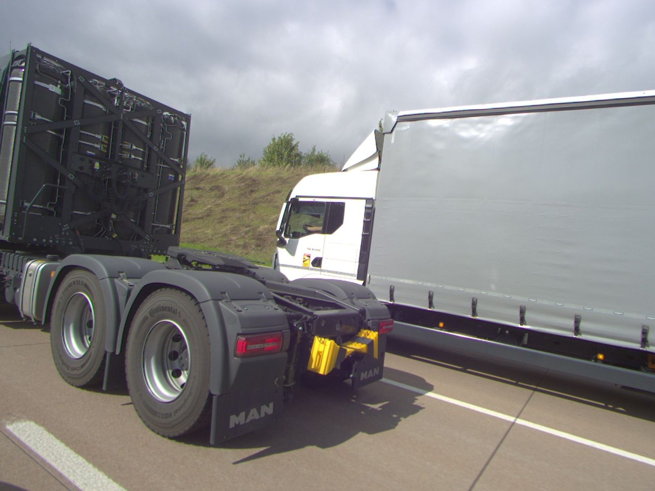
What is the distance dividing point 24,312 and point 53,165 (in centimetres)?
164

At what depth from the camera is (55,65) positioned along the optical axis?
464 centimetres

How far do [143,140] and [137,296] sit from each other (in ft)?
9.28

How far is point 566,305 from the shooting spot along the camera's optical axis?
4899 millimetres

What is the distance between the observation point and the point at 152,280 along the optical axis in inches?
126

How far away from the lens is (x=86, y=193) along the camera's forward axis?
4.79m

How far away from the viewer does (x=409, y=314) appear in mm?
3693

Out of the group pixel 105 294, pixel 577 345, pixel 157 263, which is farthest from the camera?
pixel 157 263

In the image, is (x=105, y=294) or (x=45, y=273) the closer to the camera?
(x=105, y=294)

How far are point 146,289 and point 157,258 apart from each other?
2.39 metres

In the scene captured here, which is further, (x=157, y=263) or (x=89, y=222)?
(x=157, y=263)

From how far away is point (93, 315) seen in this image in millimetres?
3882

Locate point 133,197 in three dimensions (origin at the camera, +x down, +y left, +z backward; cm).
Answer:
(-56, 236, -515)

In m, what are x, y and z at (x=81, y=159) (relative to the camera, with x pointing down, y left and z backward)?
(-0.93, 2.76, -4.79)

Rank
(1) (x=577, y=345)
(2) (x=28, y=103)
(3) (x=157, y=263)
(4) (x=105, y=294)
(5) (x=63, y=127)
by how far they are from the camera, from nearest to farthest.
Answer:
1. (4) (x=105, y=294)
2. (5) (x=63, y=127)
3. (2) (x=28, y=103)
4. (1) (x=577, y=345)
5. (3) (x=157, y=263)

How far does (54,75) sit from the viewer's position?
462 cm

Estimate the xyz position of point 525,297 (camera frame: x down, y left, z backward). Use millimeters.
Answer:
(668, -2633, -5172)

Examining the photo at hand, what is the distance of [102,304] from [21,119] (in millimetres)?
2674

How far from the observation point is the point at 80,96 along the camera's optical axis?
4.74 metres

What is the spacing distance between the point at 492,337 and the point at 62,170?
224 inches

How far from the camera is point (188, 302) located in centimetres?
302

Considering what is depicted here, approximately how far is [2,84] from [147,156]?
6.13 feet

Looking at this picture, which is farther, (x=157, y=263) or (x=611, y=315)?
(x=157, y=263)
